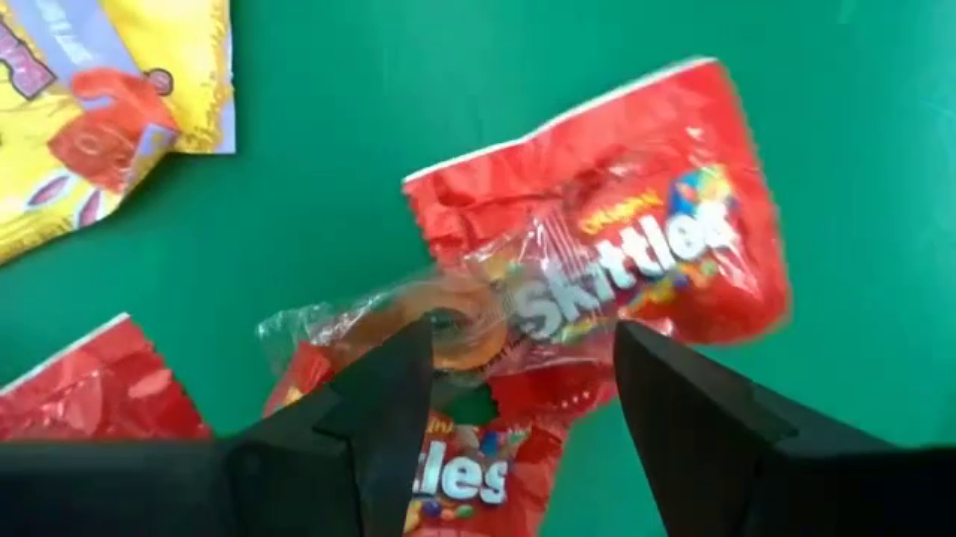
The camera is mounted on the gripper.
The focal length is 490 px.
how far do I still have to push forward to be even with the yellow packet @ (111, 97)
0.2 in

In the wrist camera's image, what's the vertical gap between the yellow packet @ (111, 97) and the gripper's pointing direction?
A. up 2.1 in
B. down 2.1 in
A

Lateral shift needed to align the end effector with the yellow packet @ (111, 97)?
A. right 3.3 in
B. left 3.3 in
B

